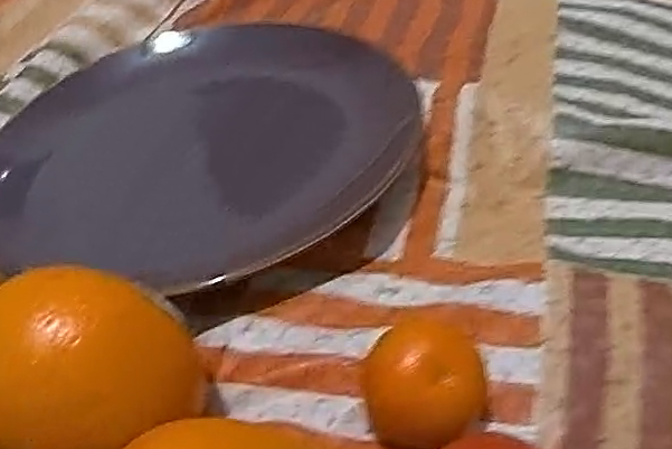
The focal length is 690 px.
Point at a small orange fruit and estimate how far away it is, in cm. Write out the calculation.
Pixel: (423, 380)
Endpoints: (363, 397), (483, 365)
Apparent span = √((483 − 363)² + (397 − 365)²) = 124 px
Physical span ≈ 3.3 cm
Distance = focal length × physical span ÷ apparent span = 690 × 3.3 ÷ 124 = 18.4 cm
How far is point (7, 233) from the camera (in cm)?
25.6
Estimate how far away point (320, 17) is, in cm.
35.1
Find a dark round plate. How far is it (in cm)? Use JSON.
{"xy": [187, 162], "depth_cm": 28.3}
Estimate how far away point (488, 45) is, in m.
0.308
